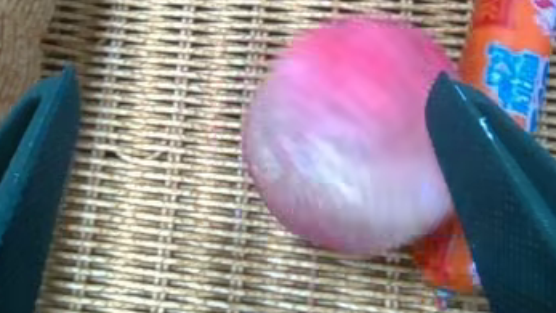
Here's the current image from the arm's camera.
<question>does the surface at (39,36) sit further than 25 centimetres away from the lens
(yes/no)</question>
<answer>no</answer>
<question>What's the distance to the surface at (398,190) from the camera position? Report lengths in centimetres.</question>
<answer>That's 16 centimetres.</answer>
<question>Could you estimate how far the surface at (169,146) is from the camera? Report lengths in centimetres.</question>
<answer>Its depth is about 21 centimetres.</answer>
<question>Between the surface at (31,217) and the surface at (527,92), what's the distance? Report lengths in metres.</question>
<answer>They're about 0.17 metres apart.</answer>
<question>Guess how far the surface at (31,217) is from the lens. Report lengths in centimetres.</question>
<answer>The depth is 10 centimetres.</answer>
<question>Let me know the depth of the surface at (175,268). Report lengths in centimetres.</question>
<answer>Depth: 20 centimetres.</answer>
